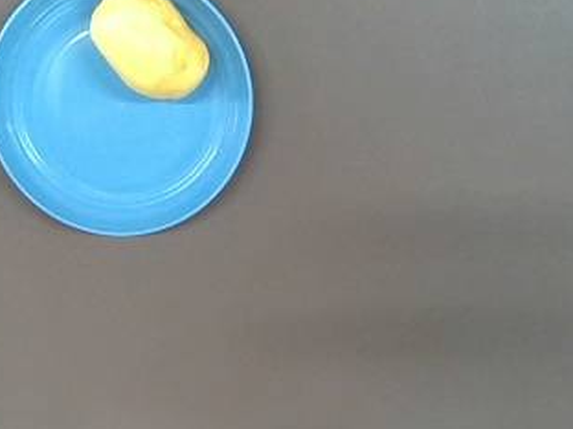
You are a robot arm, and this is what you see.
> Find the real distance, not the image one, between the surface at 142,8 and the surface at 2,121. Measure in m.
0.140 m
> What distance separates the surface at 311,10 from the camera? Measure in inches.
21.7 in
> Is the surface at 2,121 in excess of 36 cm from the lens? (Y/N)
Y
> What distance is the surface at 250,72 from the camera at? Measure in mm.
547 mm
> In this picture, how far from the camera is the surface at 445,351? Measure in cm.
63.3 cm
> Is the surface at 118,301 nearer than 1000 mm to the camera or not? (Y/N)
Y
